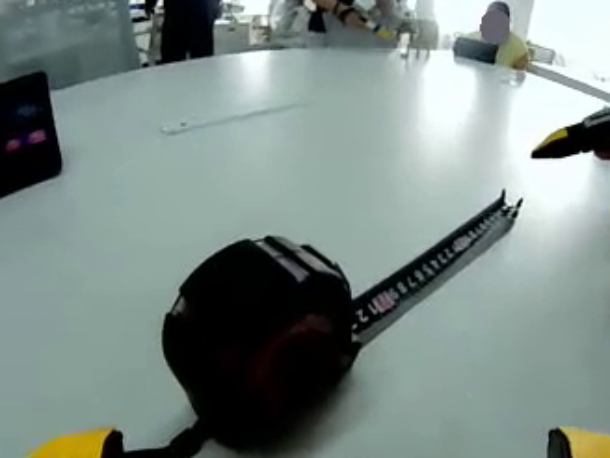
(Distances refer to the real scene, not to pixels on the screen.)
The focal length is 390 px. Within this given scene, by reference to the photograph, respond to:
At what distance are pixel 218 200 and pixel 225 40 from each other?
3.553 meters

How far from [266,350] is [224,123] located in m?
0.496

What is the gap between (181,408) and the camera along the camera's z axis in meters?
0.188

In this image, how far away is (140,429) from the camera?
0.173 metres

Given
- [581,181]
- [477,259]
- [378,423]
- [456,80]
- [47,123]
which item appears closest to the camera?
[378,423]

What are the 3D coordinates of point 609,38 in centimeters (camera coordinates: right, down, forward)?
(359.0, -243.5, 330.5)

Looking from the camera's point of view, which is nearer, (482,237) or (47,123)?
(482,237)

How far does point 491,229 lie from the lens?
31.9cm

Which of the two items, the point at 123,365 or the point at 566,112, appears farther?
the point at 566,112

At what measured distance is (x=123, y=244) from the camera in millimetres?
310

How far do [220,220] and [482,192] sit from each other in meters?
0.290

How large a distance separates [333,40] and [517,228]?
1386 mm

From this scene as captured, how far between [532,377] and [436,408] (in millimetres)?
73

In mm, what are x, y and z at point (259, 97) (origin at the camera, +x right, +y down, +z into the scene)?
(-89, -245, 708)

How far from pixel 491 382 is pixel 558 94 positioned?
1477 millimetres

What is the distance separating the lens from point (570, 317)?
0.246 metres

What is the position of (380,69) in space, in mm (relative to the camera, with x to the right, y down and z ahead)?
(211, -470, 1077)

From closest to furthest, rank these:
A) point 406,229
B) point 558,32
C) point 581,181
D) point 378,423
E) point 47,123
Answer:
point 378,423, point 406,229, point 47,123, point 581,181, point 558,32

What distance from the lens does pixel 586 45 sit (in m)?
3.571

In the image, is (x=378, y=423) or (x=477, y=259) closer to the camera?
(x=378, y=423)

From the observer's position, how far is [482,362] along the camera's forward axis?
0.219 meters

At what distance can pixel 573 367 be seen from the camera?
208mm

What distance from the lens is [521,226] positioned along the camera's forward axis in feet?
1.170
